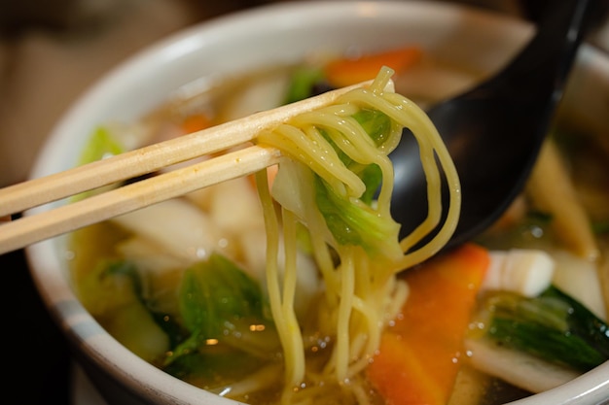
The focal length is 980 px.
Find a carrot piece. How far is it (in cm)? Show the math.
Position in the image: (370, 65)
Edges: (326, 76), (421, 52)
Apparent span = √((421 - 326)² + (76 - 52)²) = 98 px
Physical span ≈ 3.9 cm
Depth = focal length × physical span / apparent span = 980 × 3.9 / 98 = 39.0 cm
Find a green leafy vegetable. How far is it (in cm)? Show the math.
Position in the image: (361, 209)
Edges: (361, 246), (363, 110)
Apparent span = √((363 - 361)² + (246 - 110)²) = 136 px
Physical span ≈ 3.6 cm
Depth = focal length × physical span / apparent span = 980 × 3.6 / 136 = 25.9 cm
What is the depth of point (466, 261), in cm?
30.8
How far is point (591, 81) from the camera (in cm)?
35.1
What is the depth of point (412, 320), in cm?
29.6
